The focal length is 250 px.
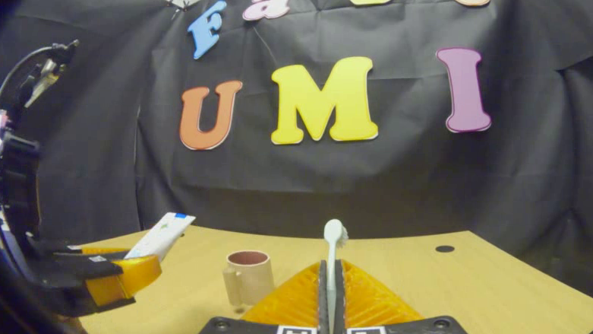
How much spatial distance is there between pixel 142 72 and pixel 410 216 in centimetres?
143.3

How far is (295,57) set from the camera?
0.806 metres

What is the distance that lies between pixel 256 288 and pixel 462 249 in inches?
21.28

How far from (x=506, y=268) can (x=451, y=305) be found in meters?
0.200

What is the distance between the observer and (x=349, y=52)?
735mm

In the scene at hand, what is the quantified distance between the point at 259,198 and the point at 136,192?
686 mm

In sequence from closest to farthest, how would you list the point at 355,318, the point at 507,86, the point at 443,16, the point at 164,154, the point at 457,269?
1. the point at 355,318
2. the point at 457,269
3. the point at 507,86
4. the point at 443,16
5. the point at 164,154

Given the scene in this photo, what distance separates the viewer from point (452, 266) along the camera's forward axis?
1.459ft

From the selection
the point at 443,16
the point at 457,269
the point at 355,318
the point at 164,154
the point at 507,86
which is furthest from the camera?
the point at 164,154

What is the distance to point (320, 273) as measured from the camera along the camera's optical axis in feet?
0.412

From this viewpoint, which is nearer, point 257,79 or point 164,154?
point 257,79

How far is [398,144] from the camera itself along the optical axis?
66.8 cm

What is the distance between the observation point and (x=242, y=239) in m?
0.813

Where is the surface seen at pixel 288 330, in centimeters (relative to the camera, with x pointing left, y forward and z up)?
(0.6, 7.1, -6.8)

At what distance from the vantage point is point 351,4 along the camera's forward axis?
745mm

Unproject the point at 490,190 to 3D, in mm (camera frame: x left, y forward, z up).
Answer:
(-598, 585, -97)

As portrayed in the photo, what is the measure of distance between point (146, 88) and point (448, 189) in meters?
1.418

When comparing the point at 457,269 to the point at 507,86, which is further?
the point at 507,86

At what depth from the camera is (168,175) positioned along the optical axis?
99.9 centimetres

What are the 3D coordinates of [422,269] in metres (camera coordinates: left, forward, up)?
(-0.281, 0.468, -0.280)

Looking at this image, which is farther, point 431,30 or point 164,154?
point 164,154

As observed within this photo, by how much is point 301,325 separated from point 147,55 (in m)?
1.461

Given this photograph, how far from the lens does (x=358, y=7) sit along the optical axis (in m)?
0.738
